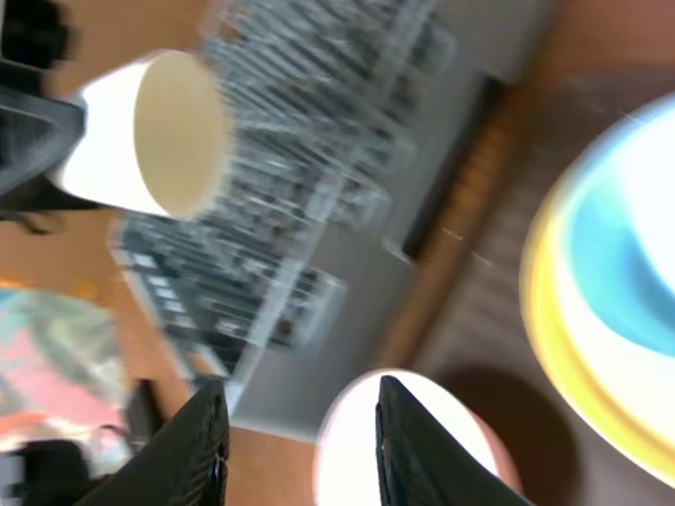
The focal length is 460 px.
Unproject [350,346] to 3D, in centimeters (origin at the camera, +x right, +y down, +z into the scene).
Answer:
(0.9, 7.0, 34.5)

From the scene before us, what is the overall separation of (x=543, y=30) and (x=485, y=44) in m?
0.054

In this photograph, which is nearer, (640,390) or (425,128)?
(640,390)

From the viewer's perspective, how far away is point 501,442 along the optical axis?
26.2cm

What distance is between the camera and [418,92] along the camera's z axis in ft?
1.040

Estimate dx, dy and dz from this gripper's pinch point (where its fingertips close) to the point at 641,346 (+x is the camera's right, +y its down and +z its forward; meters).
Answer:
(0.138, 0.005, 0.111)

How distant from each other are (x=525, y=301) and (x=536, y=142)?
11.1cm

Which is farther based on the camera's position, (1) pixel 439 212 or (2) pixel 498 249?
(1) pixel 439 212

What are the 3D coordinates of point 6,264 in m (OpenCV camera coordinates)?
(-0.592, 0.022, 0.757)

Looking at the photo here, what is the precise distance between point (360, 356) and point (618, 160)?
207 millimetres

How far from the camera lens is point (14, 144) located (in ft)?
0.728

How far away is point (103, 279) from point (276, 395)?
0.662m

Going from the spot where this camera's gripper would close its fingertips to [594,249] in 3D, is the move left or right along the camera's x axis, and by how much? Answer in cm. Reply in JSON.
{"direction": "right", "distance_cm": 13.5}

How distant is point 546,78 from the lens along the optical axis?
334 mm

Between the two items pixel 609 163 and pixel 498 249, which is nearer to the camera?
pixel 609 163

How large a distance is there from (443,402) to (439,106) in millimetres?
199

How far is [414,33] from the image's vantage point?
0.991ft

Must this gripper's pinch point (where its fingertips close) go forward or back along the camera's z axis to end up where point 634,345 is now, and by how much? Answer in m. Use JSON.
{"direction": "forward", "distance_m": 0.111}

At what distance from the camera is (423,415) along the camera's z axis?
0.255 feet

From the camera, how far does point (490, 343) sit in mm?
296

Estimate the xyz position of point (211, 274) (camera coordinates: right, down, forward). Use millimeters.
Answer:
(-149, 26, 527)

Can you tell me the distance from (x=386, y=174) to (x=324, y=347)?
131 millimetres

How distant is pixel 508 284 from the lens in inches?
11.86

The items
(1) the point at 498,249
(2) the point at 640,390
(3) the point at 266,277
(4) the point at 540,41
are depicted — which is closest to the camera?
(2) the point at 640,390

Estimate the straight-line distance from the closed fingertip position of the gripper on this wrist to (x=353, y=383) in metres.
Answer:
0.272

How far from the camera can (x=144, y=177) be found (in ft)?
0.672

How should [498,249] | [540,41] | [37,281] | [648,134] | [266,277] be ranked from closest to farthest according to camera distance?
[648,134]
[498,249]
[540,41]
[266,277]
[37,281]
